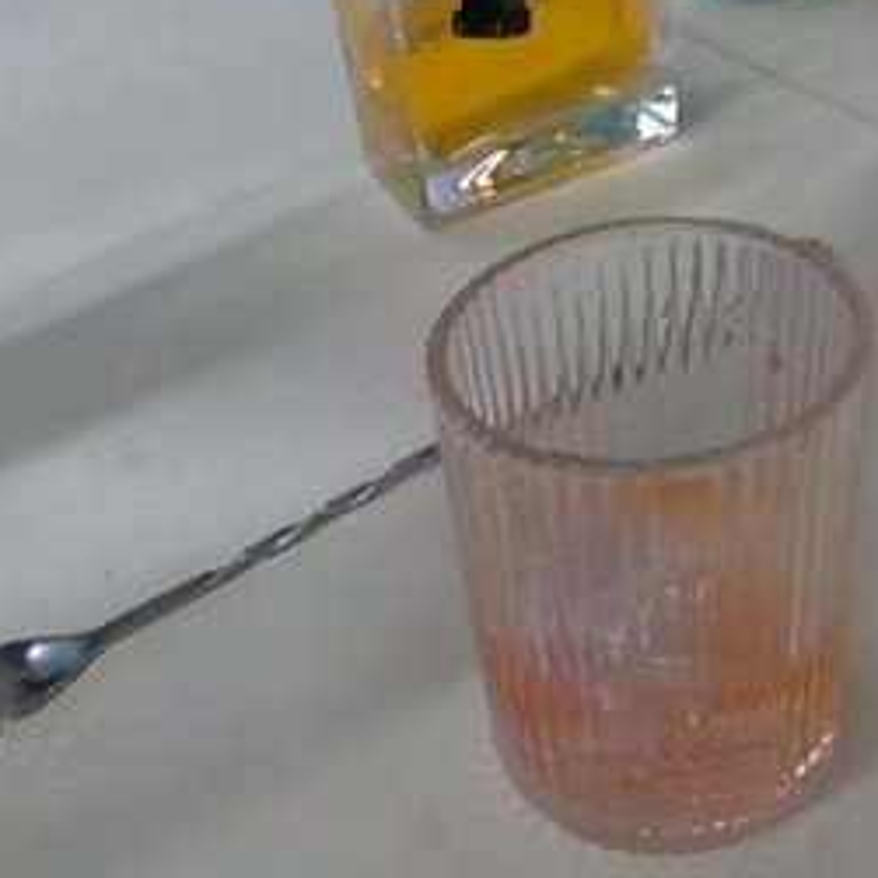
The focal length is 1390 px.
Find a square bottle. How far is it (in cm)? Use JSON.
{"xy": [512, 82], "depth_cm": 40.7}
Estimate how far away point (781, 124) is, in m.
0.432
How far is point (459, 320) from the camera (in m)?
0.230
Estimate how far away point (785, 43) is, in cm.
46.9
